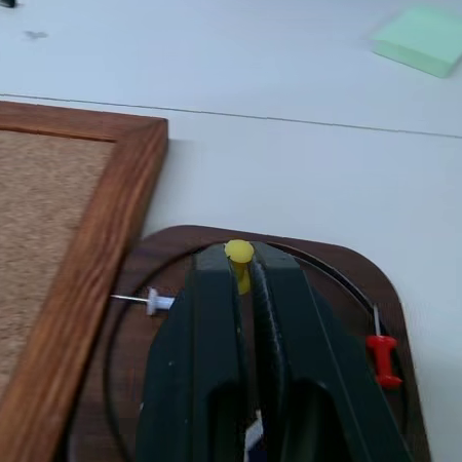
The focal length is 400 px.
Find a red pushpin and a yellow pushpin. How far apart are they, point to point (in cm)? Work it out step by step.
Red pushpin: at (382, 344), depth ≈ 12.2 cm
Yellow pushpin: at (238, 251), depth ≈ 9.4 cm
Gap in the image plane ≈ 5.6 cm
Depth gap = 12.2 - 9.4 = 2.8 cm
Straight-line distance = √(gap in the image plane² + depth gap²) = √(5.6² + 2.8²) = 6.3 cm
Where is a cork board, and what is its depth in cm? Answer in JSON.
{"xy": [10, 204], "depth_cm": 14.5}
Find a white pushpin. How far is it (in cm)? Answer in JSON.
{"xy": [156, 302], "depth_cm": 12.2}
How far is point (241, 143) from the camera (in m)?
0.199
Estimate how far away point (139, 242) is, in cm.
13.7
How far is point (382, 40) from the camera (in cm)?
25.2
